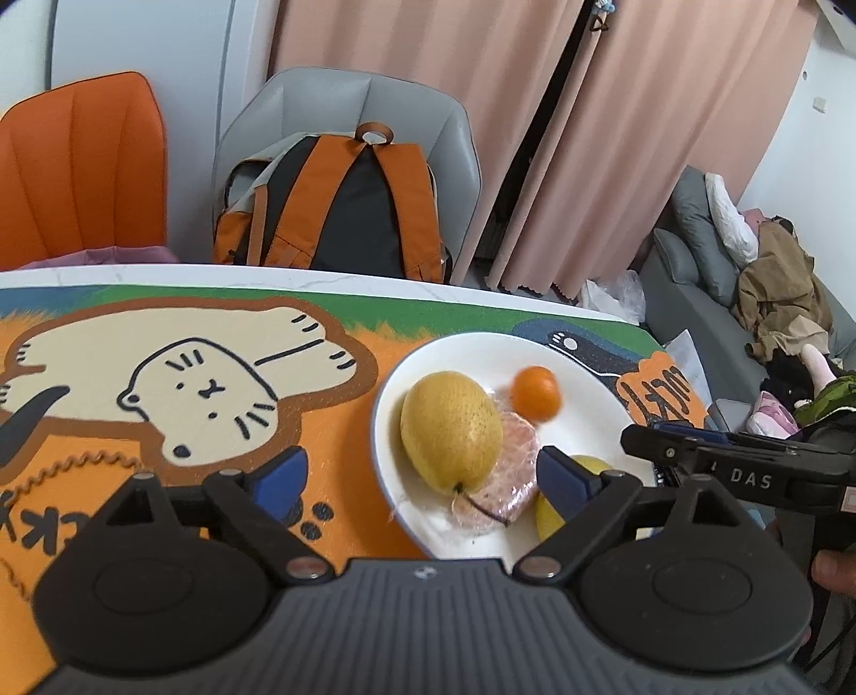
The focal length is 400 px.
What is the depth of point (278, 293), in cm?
34.6
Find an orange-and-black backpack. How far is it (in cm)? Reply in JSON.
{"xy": [343, 209], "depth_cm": 55.9}
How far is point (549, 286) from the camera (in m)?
1.877
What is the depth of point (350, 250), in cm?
55.7
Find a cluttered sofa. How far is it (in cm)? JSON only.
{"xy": [749, 289], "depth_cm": 143.9}
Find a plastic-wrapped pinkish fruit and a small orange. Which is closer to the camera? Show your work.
Plastic-wrapped pinkish fruit: at (511, 476), depth ≈ 23.7 cm
Small orange: at (535, 392), depth ≈ 28.0 cm
Compare the depths: 23.7 < 28.0
Closer: plastic-wrapped pinkish fruit
